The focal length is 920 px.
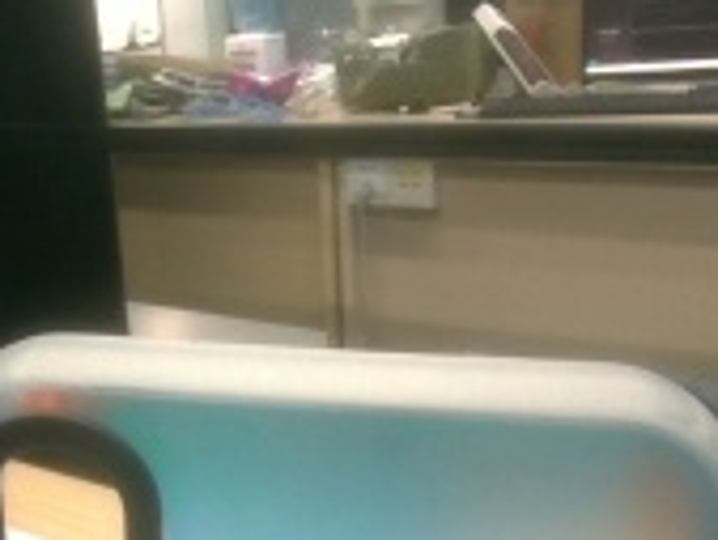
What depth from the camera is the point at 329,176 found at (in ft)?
5.825

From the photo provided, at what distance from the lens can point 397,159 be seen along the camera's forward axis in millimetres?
1708

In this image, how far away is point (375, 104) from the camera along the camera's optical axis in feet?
5.846

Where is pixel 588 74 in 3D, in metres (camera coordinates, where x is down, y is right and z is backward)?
(-0.369, 0.428, -1.907)

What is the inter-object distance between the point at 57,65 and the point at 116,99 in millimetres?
588

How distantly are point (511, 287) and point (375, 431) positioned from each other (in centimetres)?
165.8

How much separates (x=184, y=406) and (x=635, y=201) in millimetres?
1582

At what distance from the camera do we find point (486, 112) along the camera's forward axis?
1.642 metres

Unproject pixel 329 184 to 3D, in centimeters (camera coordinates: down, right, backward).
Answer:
(-15.7, -6.3, -177.9)

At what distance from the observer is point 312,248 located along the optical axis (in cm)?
184.2

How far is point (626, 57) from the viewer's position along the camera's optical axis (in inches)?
73.98

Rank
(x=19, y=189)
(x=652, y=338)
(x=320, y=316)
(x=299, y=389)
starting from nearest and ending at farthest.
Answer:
(x=299, y=389) < (x=19, y=189) < (x=652, y=338) < (x=320, y=316)

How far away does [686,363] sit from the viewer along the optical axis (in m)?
1.631

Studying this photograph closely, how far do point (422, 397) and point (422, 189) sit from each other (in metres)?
1.642

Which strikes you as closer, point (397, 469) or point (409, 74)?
point (397, 469)

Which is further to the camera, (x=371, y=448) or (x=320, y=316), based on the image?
(x=320, y=316)

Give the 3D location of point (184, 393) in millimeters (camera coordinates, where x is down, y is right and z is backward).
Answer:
(10, -14, -73)

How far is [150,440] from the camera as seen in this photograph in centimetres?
7.4

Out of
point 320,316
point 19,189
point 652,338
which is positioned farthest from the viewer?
point 320,316

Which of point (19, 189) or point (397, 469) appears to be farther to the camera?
point (19, 189)

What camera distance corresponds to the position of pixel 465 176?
1.678 m

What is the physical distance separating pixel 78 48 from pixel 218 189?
555 millimetres

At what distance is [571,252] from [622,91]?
33.9cm
